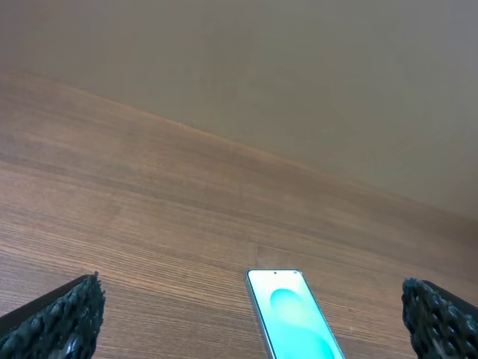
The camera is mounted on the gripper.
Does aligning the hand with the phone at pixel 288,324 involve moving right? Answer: Yes.
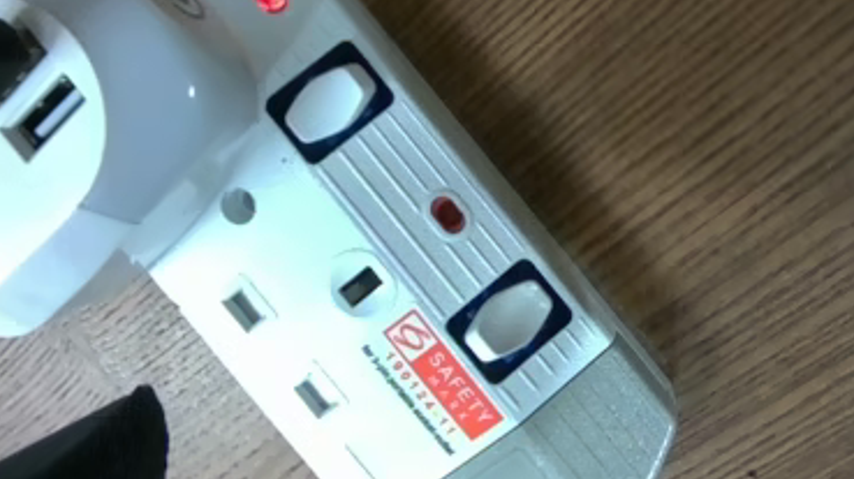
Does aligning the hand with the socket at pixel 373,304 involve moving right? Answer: No.
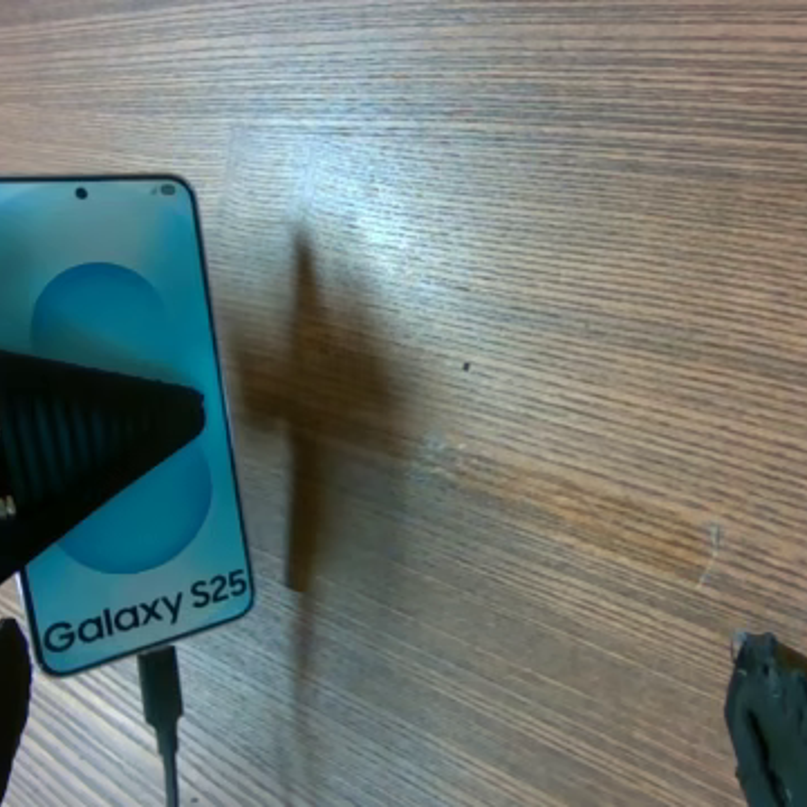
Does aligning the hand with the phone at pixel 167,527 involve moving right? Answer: No.
